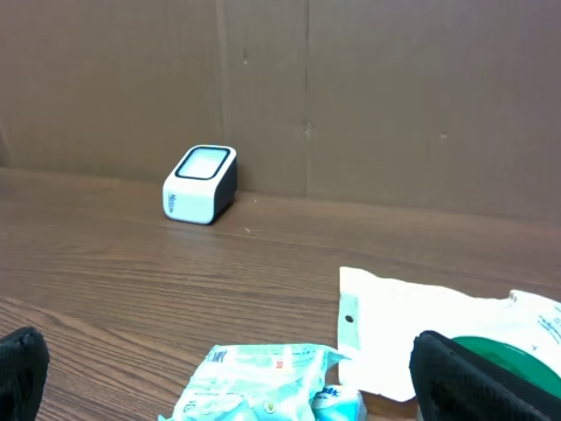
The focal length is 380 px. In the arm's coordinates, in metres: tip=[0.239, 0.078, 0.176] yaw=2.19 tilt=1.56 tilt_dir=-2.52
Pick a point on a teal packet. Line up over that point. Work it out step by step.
Teal packet: at (256, 381)
Spot straight below the gripper: below the image
Offset right in the image: about 0.008 m
Offset up in the image: about 0.115 m
Image right, in the arm's axes = (cos(yaw), sin(yaw)) = (cos(2.19), sin(2.19)) = (-0.580, 0.814)
Image up, in the arm's axes = (-sin(yaw), cos(yaw)) = (-0.814, -0.580)
Move = offset right * image right + offset up * image up = 0.008 * (-0.580, 0.814) + 0.115 * (-0.814, -0.580) = (-0.098, -0.060) m
Target = tip + move = (0.239, 0.078) + (-0.098, -0.060) = (0.141, 0.018) m
Length of the move = sqrt((-0.098)^2 + (-0.060)^2) = 0.115 m
Lined up before moving (within 0.02 m)? 0.115 >= 0.02, so no
